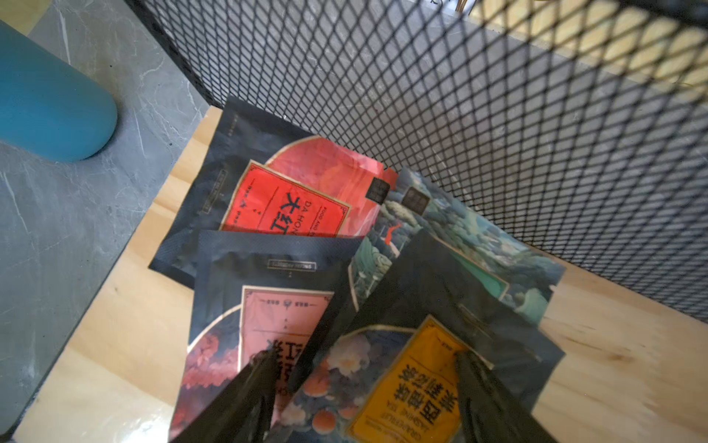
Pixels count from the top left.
(1) I need the approach-axis distance from the fingertips to the pink tea bag located at (276, 319).
Solution: 0.6 cm
(2) what's the forward distance to the red tea bag located at (291, 206) from the fingertips along the approach axis
Solution: 3.5 cm
(3) The teal tea bag located at (478, 260) — how far ahead of the fingertips along the approach axis?
Solution: 1.8 cm
(4) Q: in the gripper's own frame, how should the end effector translate to align with the teal tea bag located at (478, 260)?
Solution: right: 4.4 cm / up: 3.3 cm
(5) aim check on the pink tea bag located at (276, 319), tolerance 2 cm
Write 1 for yes and 0 for no.
Solution: 0
(6) Does the end effector need a leftward or rightward shift to align with the red tea bag located at (291, 206)?
Solution: left
